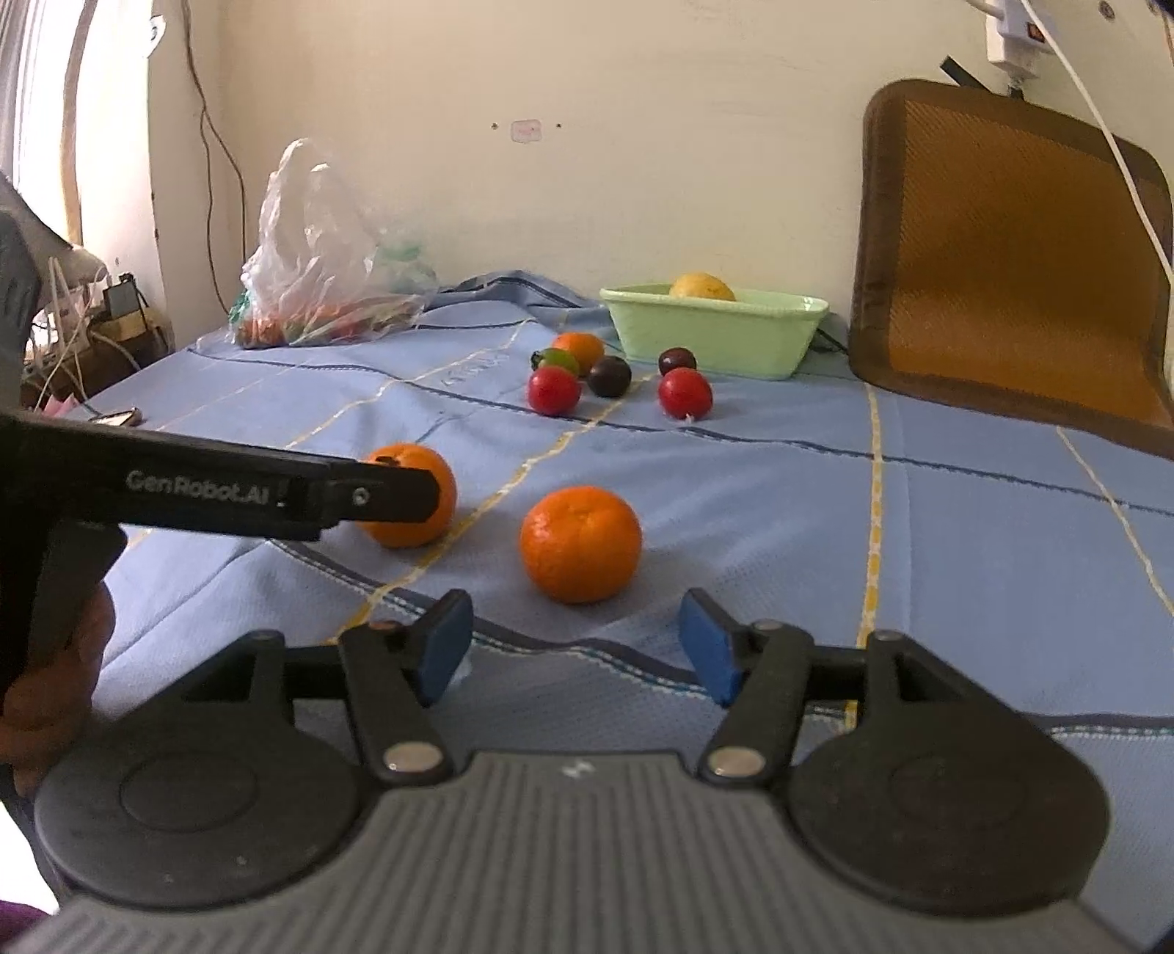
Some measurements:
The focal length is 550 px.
Q: Is the width of the orange at (580, 541) shorter than 0.084 m?
A. Yes
B. No
A: A. Yes
Q: The location of the light green basket at (756, 336): how do I move the orange at (580, 541) there, using the camera's left/right, up/down and forward/back?
A. right by 0.121 m, then down by 0.116 m, then forward by 0.190 m
B. left by 0.121 m, then up by 0.116 m, then forward by 0.190 m
C. right by 0.121 m, then up by 0.116 m, then forward by 0.190 m
D. left by 0.121 m, then down by 0.116 m, then forward by 0.190 m
A: C. right by 0.121 m, then up by 0.116 m, then forward by 0.190 m
Q: The brown woven cushion at (1012, 286) is fixed. To meet it, should the orange at (580, 541) go farther from the camera or closer to the camera? Pick one of those two.
A. farther
B. closer
A: A. farther
Q: To reach the orange at (580, 541), does the brown woven cushion at (1012, 286) need to go left or right, judging by the image?
A. right
B. left
A: B. left
Q: To put the orange at (580, 541) at the brown woven cushion at (1012, 286), which way in the frame must it move? Pick up or down.
A. up
B. down
A: A. up
